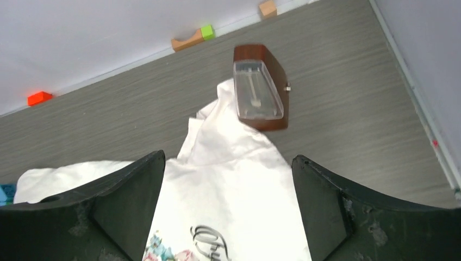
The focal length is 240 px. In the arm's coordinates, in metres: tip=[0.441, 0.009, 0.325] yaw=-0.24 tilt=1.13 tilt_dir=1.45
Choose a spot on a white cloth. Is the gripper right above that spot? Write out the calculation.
White cloth: at (228, 190)
Spot straight below the gripper: (270, 177)
Error right in the image ≈ -0.082 m
Error up in the image ≈ -0.024 m
Image right, in the arm's axes = (cos(yaw), sin(yaw)) = (cos(-0.24), sin(-0.24)) = (0.971, -0.238)
Image up, in the arm's axes = (-sin(yaw), cos(yaw)) = (0.238, 0.971)
Move = error right · image right + error up · image up = -0.082 · (0.971, -0.238) + (-0.024) · (0.238, 0.971) = (-0.085, -0.004) m
New position = tip + move = (0.441, 0.009) + (-0.085, -0.004) = (0.356, 0.005) m
Length of the move = √((-0.085)² + (-0.004)²) = 0.085 m
Lined up (within 0.02 m)? 0.085 ≥ 0.02, so no
